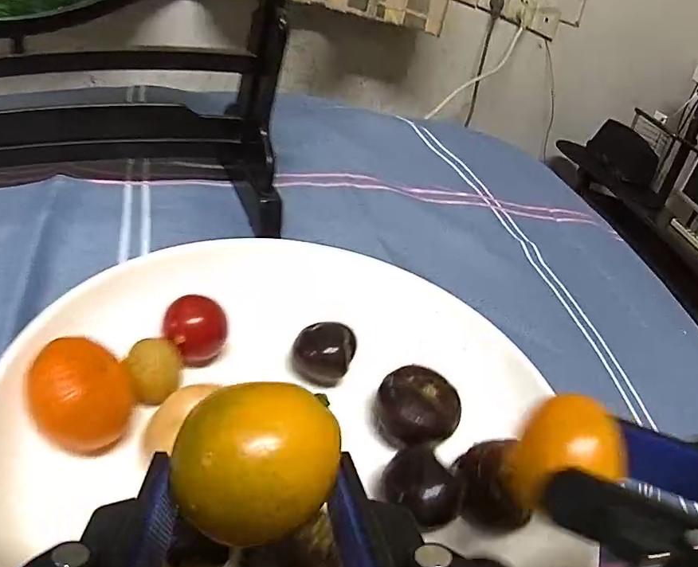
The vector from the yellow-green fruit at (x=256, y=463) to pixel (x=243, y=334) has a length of 15 cm.
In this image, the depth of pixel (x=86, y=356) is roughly 16 cm.
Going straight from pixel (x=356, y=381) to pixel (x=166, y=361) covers 9 cm.
